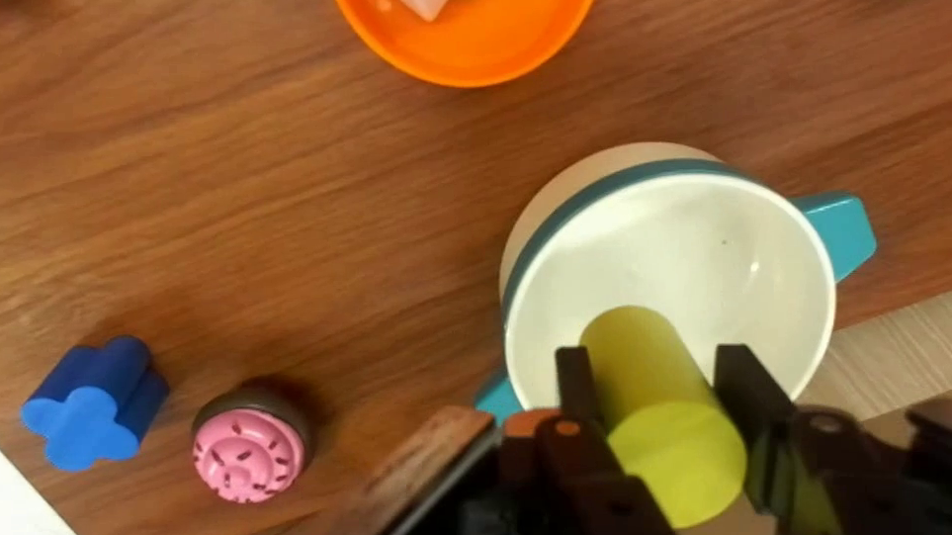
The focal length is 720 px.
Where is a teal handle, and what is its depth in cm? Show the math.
Position in the image: (833, 211)
Edges: (822, 192), (862, 265)
Apparent size = √((862 - 822)² + (265 - 192)²) = 83 px
Physical size ≈ 3.2 cm
Distance from the camera = focal length · physical size / apparent size = 720 · 3.2 / 83 = 27.8 cm
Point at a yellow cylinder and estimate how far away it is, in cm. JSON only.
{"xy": [675, 440], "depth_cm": 12.4}
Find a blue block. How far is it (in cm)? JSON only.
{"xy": [91, 408], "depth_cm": 27.9}
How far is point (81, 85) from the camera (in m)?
0.264
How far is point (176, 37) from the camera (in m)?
0.260
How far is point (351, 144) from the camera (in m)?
0.285
